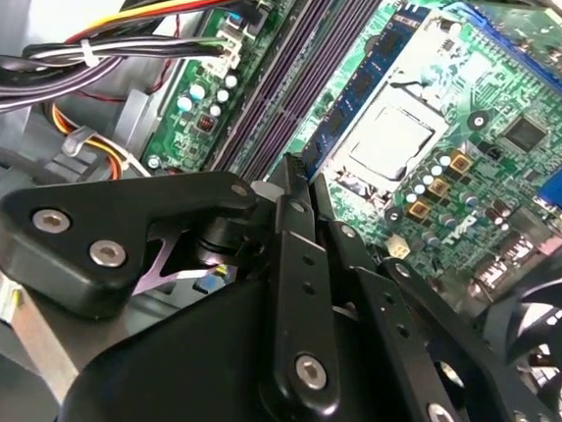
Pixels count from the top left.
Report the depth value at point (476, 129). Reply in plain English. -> Along the camera's viewing axis, point (476, 129) is 226 millimetres out.
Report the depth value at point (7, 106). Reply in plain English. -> Along the camera's viewing axis, point (7, 106) is 144 millimetres out.
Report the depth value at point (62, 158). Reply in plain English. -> Along the camera's viewing axis, point (62, 158) is 188 millimetres out.
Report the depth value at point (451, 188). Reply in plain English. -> Along the camera's viewing axis, point (451, 188) is 246 millimetres out.
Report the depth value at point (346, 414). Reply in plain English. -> Along the camera's viewing axis, point (346, 414) is 68 millimetres out.
